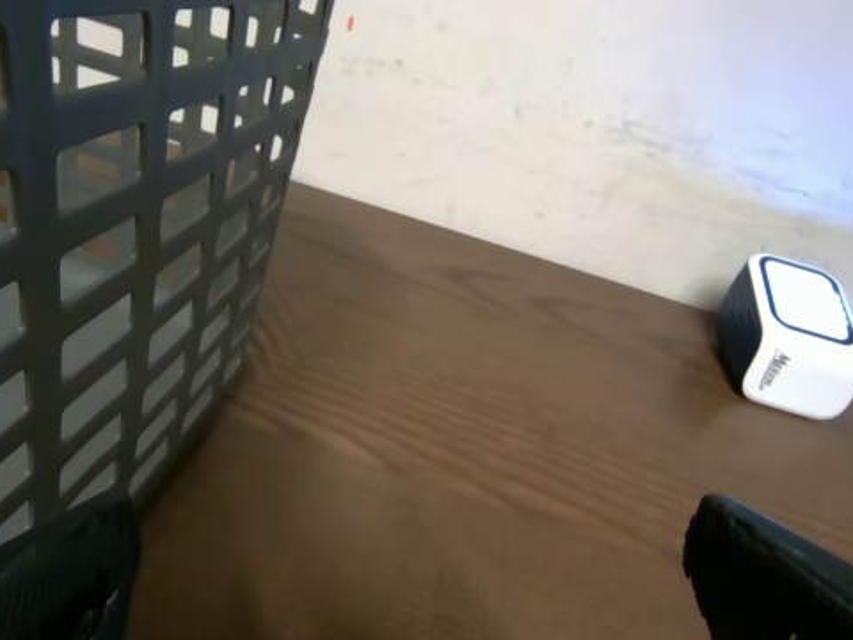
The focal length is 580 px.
Q1. Looking through the wrist camera, do I go up or down to face the grey basket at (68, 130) head-on?
A1. Should be up.

Q2. In the left-right direction, how far is the grey basket from the fingers?
A2. It's 6.3 centimetres left.

Q3. Compute the distance along the gripper's forward axis from the finger tips to the grey basket.
A3. Approximately 4.1 centimetres.

